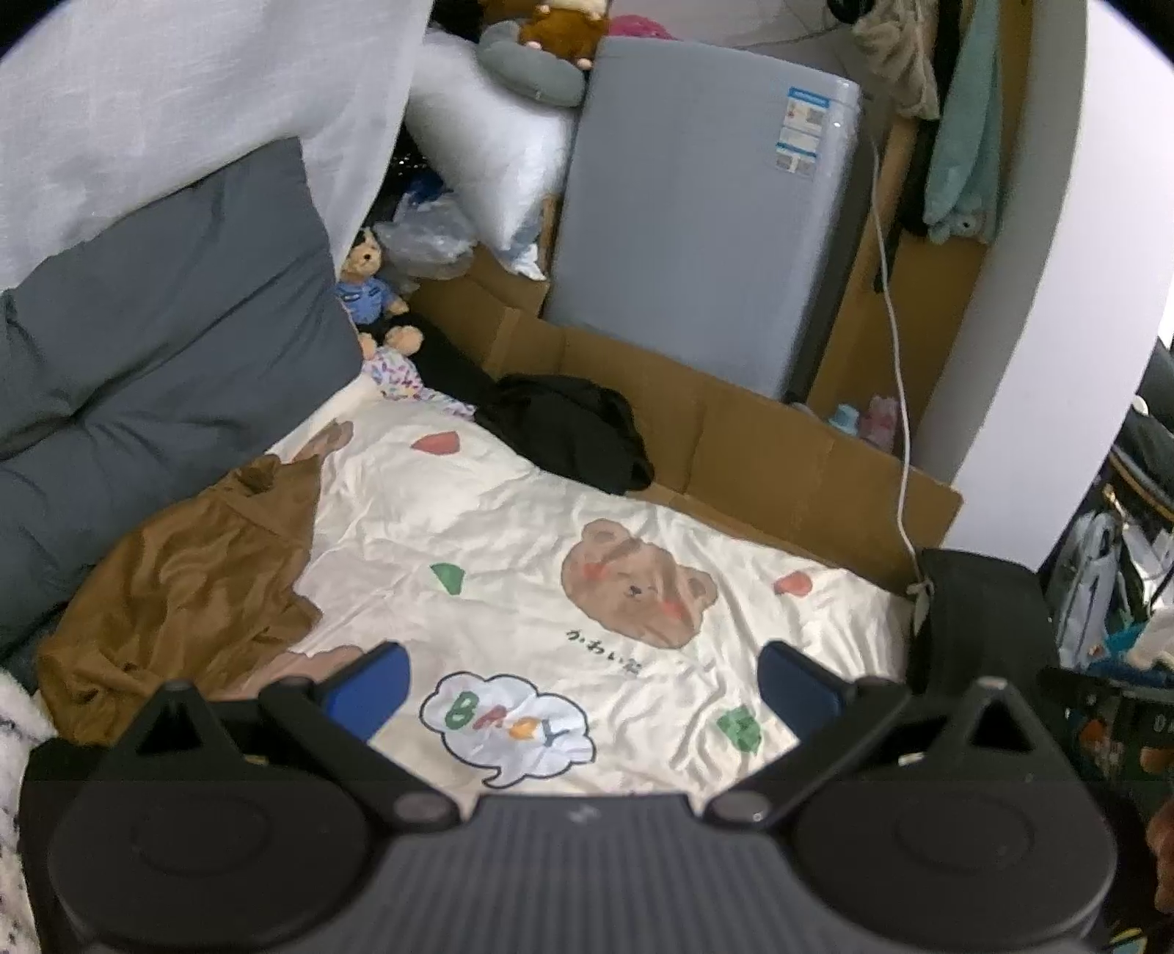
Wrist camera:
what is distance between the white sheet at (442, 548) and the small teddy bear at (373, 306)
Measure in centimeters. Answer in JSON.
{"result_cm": 53.7}

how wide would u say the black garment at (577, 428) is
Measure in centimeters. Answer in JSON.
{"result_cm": 17.0}

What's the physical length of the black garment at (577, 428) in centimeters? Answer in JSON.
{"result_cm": 29.0}

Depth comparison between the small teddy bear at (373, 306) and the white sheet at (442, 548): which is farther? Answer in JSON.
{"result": "small teddy bear"}

